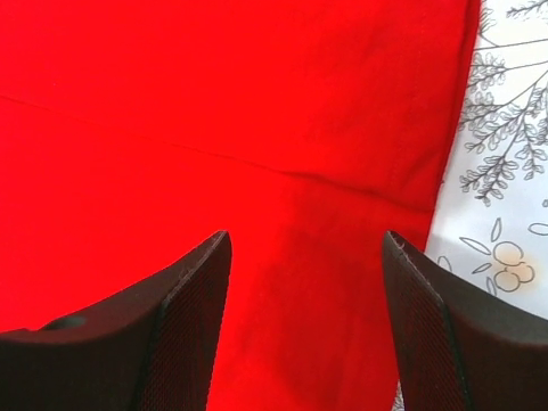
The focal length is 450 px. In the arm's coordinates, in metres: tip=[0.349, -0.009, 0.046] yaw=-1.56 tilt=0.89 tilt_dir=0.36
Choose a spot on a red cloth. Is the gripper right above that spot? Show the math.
Red cloth: at (161, 87)
Where the gripper would land: (337, 227)
Gap right in the picture ~ -0.084 m
Gap up in the picture ~ 0.061 m
Picture right, in the arm's axes = (cos(yaw), sin(yaw)) = (cos(-1.56), sin(-1.56)) = (0.011, -1.000)
Picture up, in the arm's axes = (-sin(yaw), cos(yaw)) = (1.000, 0.011)
Move = gap right * picture right + gap up * picture up = -0.084 * (0.011, -1.000) + 0.061 * (1.000, 0.011) = (0.060, 0.085) m
Target = tip + move = (0.349, -0.009) + (0.060, 0.085) = (0.409, 0.076) m
Length of the move = sqrt(0.060**2 + 0.085**2) = 0.104 m
Lined up (within 0.02 m)? 0.104 >= 0.02, so no
